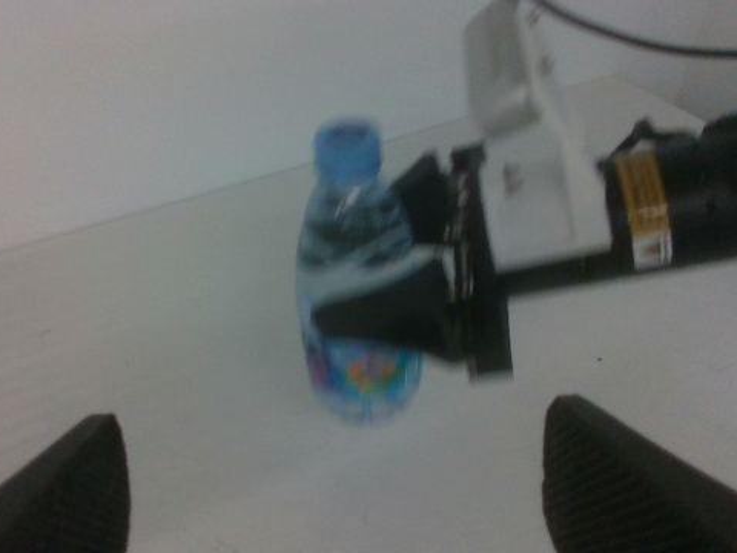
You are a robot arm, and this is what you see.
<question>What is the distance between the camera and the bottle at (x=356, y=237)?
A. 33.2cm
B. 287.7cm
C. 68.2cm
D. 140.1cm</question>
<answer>A. 33.2cm</answer>
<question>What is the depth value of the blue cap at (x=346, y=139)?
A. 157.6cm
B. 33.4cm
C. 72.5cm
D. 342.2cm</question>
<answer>B. 33.4cm</answer>
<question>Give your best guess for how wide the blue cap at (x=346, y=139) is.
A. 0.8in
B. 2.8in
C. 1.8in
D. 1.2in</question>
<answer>D. 1.2in</answer>
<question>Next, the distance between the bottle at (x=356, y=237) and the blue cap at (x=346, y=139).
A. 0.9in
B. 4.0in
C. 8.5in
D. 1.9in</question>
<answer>D. 1.9in</answer>
